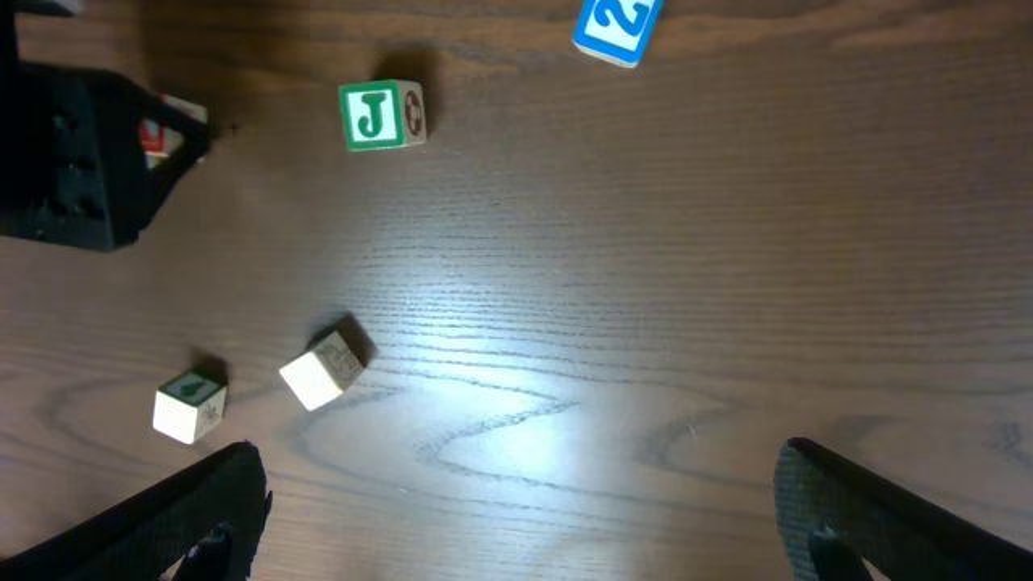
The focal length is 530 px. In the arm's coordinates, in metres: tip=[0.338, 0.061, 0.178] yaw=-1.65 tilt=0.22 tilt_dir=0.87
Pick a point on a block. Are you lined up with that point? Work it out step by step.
Block: at (381, 104)
Spot straight below the gripper: (578, 248)
Offset right in the image ≈ -0.090 m
Offset up in the image ≈ 0.070 m
Image right, in the arm's axes = (cos(yaw), sin(yaw)) = (cos(-1.65), sin(-1.65)) = (-0.079, -0.997)
Image up, in the arm's axes = (-sin(yaw), cos(yaw)) = (0.997, -0.079)
Move = offset right · image right + offset up · image up = -0.090 · (-0.079, -0.997) + 0.070 · (0.997, -0.079) = (0.077, 0.084) m
New position = tip + move = (0.338, 0.061) + (0.077, 0.084) = (0.415, 0.145) m
Distance to move = √(0.077² + 0.084²) = 0.114 m
Lined up (within 0.02 m)? 0.114 ≥ 0.02, so no
